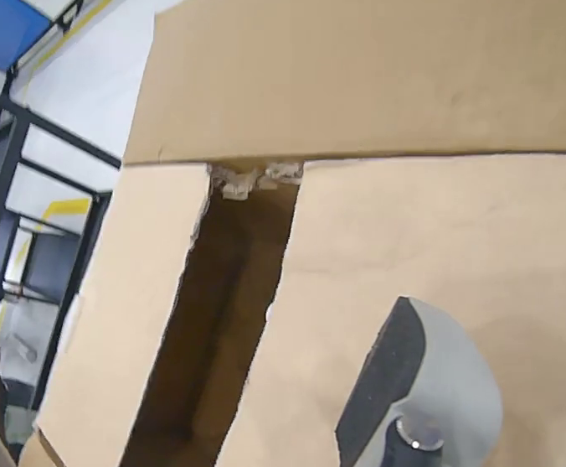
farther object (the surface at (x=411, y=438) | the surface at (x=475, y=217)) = The surface at (x=475, y=217)
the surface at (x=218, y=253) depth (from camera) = 394 millimeters
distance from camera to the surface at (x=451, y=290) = 148 millimeters
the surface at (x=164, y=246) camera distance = 254 millimeters
